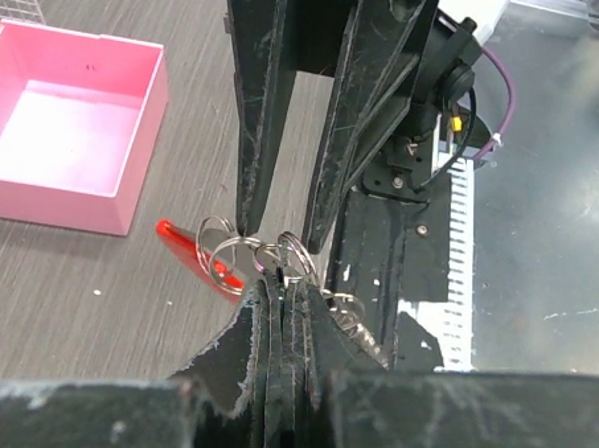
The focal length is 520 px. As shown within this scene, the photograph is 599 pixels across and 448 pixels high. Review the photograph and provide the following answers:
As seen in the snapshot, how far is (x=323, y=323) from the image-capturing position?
0.353ft

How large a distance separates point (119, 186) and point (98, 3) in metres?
0.306

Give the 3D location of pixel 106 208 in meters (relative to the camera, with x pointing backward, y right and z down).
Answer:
(-0.420, -0.157, -0.013)

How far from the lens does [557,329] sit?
0.478 m

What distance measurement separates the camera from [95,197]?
405 mm

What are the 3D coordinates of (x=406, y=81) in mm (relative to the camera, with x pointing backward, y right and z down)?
(-196, 40, -54)

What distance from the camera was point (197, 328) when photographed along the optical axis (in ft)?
1.431

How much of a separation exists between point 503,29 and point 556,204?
25.9cm

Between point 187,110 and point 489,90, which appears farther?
point 489,90

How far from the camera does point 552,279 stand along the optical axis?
503 millimetres

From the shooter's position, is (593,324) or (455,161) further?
(455,161)

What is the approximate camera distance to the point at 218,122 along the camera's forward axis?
0.541m

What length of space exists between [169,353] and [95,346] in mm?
60

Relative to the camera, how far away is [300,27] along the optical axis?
0.186m

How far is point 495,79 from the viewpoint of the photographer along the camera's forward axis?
0.622 meters

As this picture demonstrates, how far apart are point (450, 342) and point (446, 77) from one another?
23.1 cm

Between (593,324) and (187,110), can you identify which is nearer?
(593,324)

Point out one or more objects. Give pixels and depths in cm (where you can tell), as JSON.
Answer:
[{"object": "pink tray", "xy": [31, 202], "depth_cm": 42.3}, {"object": "red strap", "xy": [187, 242]}, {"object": "keyring", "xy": [269, 257]}]
